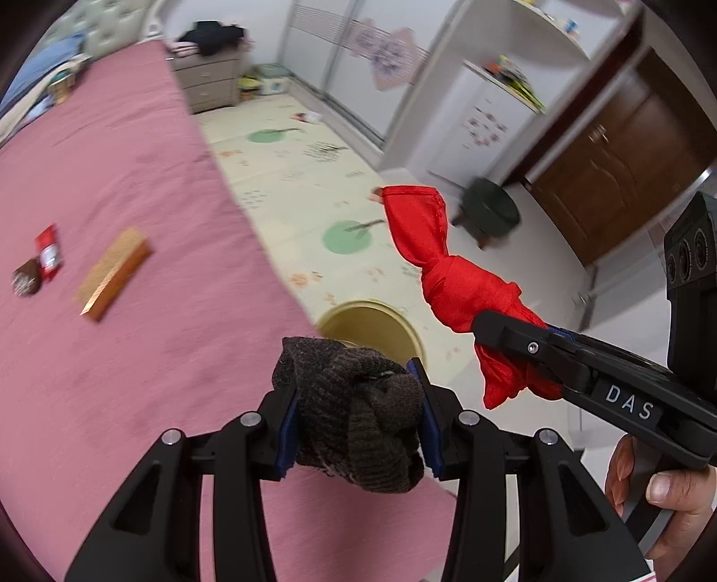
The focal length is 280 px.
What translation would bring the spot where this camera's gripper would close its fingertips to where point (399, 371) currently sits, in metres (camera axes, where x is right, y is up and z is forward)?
(0.015, 0.008, -0.029)

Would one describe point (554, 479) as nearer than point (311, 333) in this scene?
Yes

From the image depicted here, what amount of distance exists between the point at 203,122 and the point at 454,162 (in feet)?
4.530

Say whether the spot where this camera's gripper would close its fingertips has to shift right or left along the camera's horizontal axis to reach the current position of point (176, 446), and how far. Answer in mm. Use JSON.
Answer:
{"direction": "left", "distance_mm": 53}

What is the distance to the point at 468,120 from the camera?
1.012m

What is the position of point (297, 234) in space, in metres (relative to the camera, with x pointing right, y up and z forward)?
(-0.231, 0.242, 0.985)

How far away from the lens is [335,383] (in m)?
0.088

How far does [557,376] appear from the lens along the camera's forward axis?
0.283 ft

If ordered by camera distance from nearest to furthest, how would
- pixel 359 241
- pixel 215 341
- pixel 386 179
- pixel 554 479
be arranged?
pixel 554 479, pixel 215 341, pixel 359 241, pixel 386 179

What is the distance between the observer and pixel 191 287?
28.9 centimetres

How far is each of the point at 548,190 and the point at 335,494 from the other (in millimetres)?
2531

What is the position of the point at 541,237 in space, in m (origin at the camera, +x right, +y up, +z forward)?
(1.343, 0.458, 1.687)

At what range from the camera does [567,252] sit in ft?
5.941

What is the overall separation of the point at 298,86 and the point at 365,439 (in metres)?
1.962

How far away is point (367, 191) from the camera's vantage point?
1208mm

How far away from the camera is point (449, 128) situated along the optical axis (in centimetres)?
109.1

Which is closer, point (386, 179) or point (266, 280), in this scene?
point (266, 280)

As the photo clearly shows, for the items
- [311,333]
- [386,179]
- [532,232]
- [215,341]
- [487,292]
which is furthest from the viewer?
[532,232]

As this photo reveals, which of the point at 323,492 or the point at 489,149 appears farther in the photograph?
the point at 489,149

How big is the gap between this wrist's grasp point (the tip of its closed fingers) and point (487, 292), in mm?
81

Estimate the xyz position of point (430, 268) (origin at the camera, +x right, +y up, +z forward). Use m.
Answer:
(0.041, 0.018, 0.155)

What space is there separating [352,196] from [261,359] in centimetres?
102.9

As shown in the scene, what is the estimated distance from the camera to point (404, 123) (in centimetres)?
107.5

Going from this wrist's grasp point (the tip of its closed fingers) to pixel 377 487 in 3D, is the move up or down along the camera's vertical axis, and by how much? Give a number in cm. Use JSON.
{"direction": "down", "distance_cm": 2.9}

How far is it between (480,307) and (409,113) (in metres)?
1.223

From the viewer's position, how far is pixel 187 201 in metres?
0.335

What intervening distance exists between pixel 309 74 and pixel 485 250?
1.503 metres
